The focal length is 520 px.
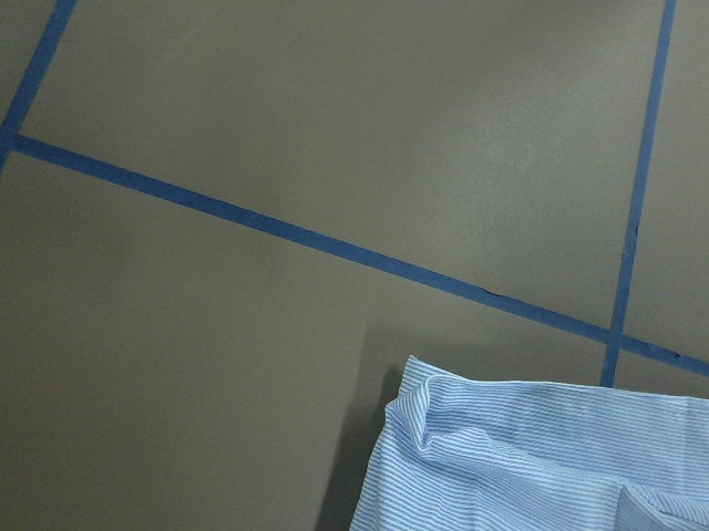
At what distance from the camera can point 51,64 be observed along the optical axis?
0.29 m

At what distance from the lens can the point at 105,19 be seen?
30.5 cm

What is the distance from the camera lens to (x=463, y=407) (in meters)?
0.31

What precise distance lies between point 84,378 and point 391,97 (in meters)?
0.25

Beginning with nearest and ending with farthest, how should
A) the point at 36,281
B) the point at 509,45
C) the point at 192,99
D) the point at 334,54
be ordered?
1. the point at 36,281
2. the point at 192,99
3. the point at 334,54
4. the point at 509,45

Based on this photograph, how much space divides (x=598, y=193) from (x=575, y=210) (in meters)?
0.02

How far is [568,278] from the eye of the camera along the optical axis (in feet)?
1.15

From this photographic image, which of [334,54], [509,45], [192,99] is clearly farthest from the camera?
[509,45]

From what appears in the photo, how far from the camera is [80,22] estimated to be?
301 mm

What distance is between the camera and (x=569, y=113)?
1.206ft

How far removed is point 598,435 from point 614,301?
9.1cm

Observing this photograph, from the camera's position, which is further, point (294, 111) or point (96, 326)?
point (294, 111)

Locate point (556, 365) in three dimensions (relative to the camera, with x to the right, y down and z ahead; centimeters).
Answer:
(13.4, 6.4, 34.2)

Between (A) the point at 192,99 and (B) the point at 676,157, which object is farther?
(B) the point at 676,157

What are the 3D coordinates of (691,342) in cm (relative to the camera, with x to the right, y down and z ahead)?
(24.0, 5.3, 36.6)

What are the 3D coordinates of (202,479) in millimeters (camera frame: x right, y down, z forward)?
(-84, 117, 285)

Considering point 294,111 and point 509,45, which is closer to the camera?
point 294,111

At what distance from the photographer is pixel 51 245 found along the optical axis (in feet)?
0.93

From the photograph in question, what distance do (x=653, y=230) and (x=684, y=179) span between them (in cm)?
5.0

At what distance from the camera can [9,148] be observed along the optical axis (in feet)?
0.93

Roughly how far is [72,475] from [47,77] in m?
0.22

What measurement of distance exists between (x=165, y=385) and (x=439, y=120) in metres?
0.24

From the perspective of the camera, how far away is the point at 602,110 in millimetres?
374
